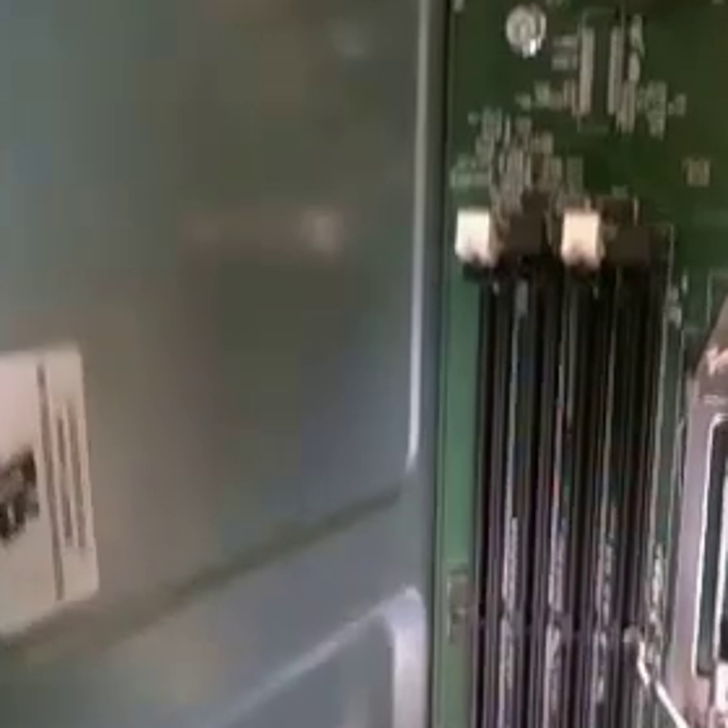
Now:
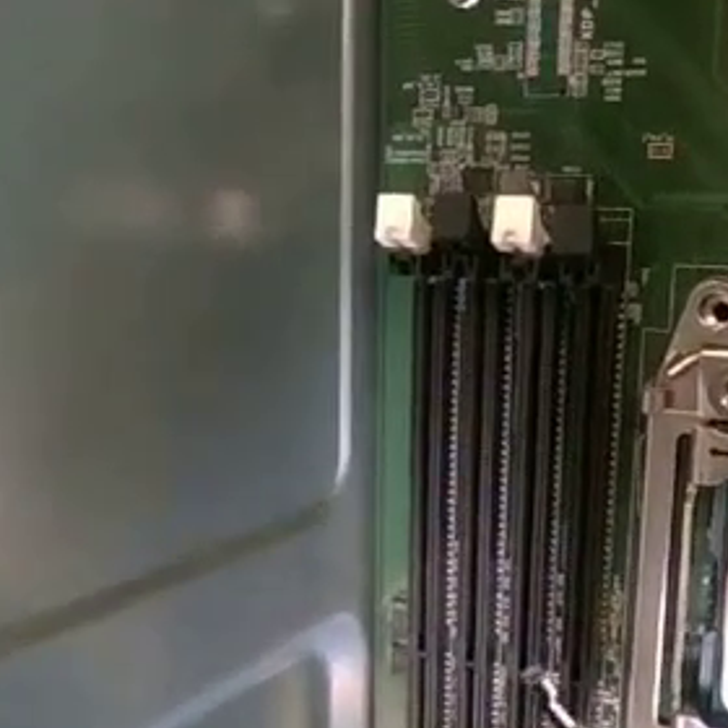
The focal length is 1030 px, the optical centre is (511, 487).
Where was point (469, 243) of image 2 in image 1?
[538, 256]
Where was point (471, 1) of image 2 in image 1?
[531, 47]
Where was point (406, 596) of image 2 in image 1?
[467, 570]
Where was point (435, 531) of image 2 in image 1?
[496, 509]
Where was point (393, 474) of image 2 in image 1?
[455, 461]
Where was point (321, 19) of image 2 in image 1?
[402, 60]
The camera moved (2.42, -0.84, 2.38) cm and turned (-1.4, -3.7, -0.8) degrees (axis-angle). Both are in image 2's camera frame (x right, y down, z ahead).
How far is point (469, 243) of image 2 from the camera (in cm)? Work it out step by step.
Match in image 1: (538, 256)
Lens distortion: small
Without the rotation = (538, 256) rotated by (1.4, 3.7, 0.8) degrees = (609, 229)
Disparity in x = 609 − 469 = 140 px
Pixels from centre = 609 − 511 = 98 px
Depth = (focal length × move right − pixels from centre × move ahead) / disparity = (1030 × 2.42 − 98 × 2.38) / 140 = (2492.6 − 233.24) / 140 = 2259.36 / 140 = 16.1 cm
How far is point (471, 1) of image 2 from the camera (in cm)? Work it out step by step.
Match in image 1: (531, 47)
Lens distortion: small
Without the rotation = (531, 47) rotated by (1.4, 3.7, 0.8) degrees = (605, 16)
Disparity in x = 605 − 471 = 134 px
Pixels from centre = 605 − 511 = 94 px
Depth = (focal length × move right − pixels from centre × move ahead) / disparity = (1030 × 2.42 − 94 × 2.38) / 134 = (2492.6 − 223.72) / 134 = 2268.88 / 134 = 16.9 cm
